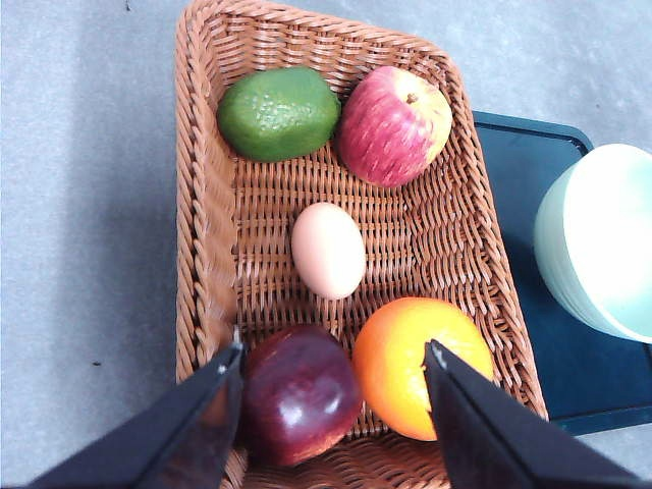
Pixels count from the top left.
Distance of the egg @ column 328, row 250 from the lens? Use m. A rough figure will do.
Approximately 0.27 m

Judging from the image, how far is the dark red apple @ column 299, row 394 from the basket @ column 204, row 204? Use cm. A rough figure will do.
Approximately 10 cm

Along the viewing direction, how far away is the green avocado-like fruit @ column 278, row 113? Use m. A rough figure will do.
Approximately 0.27 m

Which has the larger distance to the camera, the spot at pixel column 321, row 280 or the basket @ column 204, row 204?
The spot at pixel column 321, row 280

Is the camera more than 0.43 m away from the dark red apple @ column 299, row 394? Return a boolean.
False

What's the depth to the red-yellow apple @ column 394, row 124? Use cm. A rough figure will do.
Approximately 28 cm

